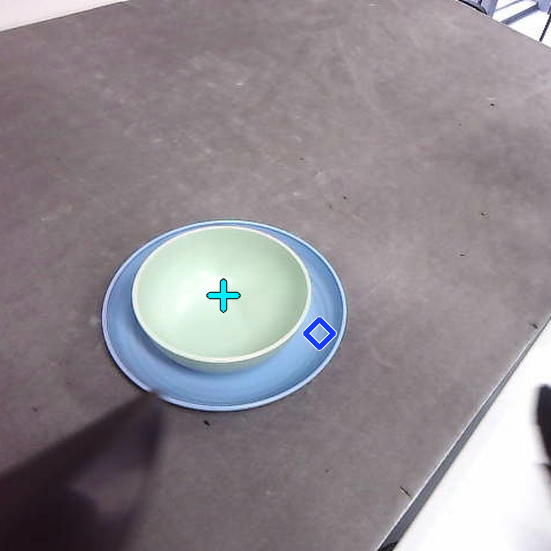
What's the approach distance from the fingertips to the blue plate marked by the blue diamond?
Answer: 308 millimetres
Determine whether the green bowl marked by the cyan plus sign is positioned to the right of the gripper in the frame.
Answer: no
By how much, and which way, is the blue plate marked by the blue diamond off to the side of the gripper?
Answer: 29 millimetres to the left
